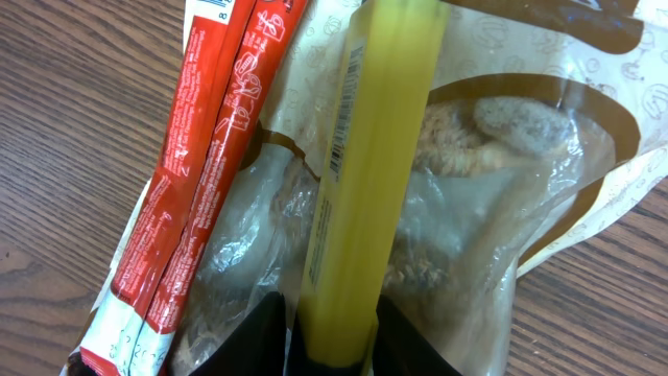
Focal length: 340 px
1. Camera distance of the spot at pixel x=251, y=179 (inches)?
Approximately 4.2 in.
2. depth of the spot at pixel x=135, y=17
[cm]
12.1 cm.
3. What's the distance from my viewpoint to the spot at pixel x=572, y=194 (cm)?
It's about 9.5 cm away.
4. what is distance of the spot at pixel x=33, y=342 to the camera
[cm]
Roughly 15.7 cm from the viewpoint.
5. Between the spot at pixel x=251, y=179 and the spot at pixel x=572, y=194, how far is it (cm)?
It comes to 9.4 cm.
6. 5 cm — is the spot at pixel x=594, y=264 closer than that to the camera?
Nope.
